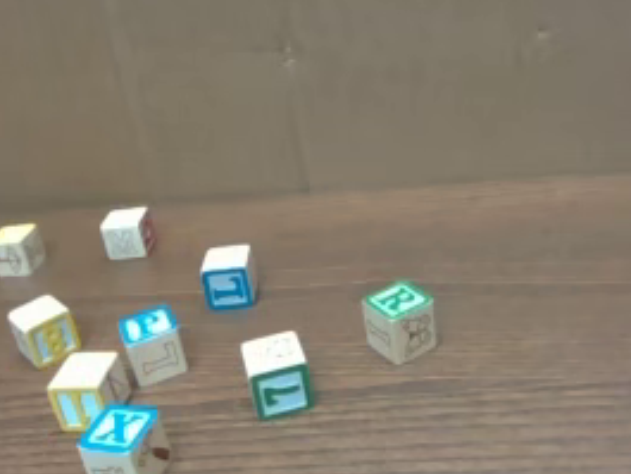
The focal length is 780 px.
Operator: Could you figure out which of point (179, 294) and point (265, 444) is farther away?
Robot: I'd go with point (179, 294).
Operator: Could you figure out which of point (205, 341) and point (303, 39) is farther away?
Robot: I'd go with point (303, 39).
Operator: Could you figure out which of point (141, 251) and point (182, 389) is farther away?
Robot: I'd go with point (141, 251).
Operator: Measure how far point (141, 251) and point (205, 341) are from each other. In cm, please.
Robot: ~14.0 centimetres
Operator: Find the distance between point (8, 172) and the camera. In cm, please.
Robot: About 72.5 centimetres.
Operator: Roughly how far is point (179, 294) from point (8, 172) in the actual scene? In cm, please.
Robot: Best guess: 29.4 centimetres.
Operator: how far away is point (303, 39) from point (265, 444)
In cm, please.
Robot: Approximately 33.4 centimetres.
